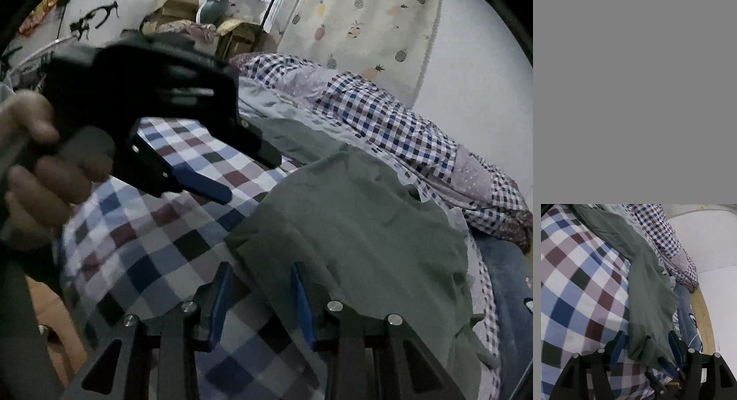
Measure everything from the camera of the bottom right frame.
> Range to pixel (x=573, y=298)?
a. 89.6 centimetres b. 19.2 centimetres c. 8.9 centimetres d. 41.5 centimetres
c.
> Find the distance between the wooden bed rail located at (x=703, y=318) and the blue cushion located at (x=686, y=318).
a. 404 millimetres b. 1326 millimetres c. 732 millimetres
a.
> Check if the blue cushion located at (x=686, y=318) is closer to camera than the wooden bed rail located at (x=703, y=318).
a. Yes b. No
a.
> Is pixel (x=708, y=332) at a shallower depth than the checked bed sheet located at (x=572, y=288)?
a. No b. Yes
a.
